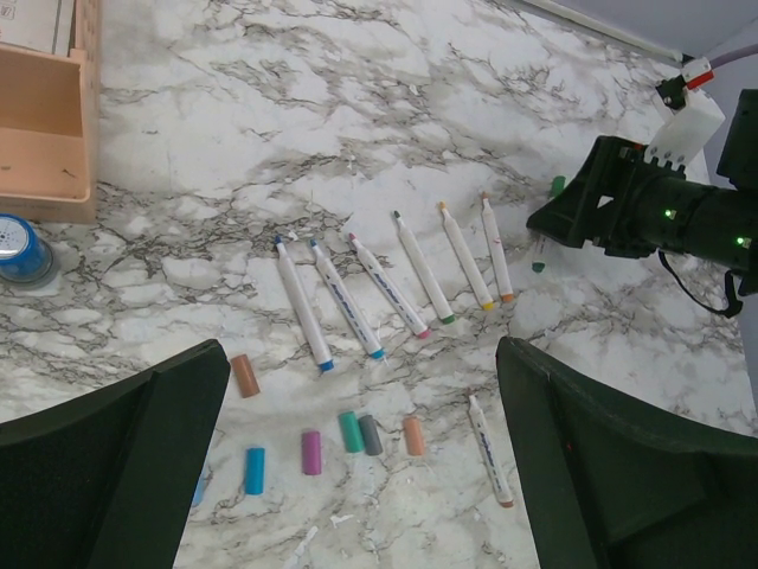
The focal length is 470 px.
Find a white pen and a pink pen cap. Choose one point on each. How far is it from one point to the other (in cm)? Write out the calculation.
White pen: at (344, 299), depth ≈ 37.8 cm
Pink pen cap: at (312, 439), depth ≈ 34.7 cm
Difference across the image ≈ 10.6 cm
Depth difference = 37.8 - 34.7 = 3.1 cm
Straight-line distance = √(difference across the image² + depth difference²) = √(10.6² + 3.1²) = 11.0 cm
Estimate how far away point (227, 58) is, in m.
0.38
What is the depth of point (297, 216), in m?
0.38
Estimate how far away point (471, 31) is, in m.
0.52
